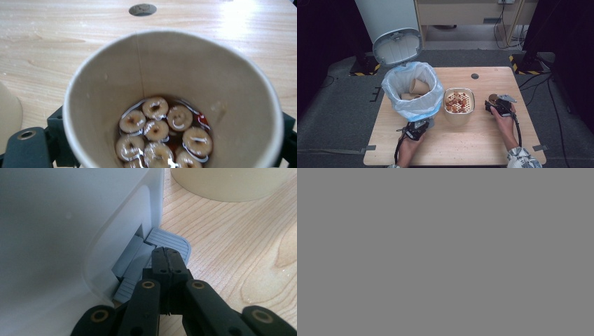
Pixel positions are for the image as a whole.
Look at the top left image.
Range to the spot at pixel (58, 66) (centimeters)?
19.1 centimeters
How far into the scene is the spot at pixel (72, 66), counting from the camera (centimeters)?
18.9 centimeters
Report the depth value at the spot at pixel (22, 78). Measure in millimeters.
181 millimeters
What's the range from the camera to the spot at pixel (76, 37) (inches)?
9.1 inches
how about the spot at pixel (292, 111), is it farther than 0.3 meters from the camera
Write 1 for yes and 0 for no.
0
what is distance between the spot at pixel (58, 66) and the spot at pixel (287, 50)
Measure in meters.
0.281 meters
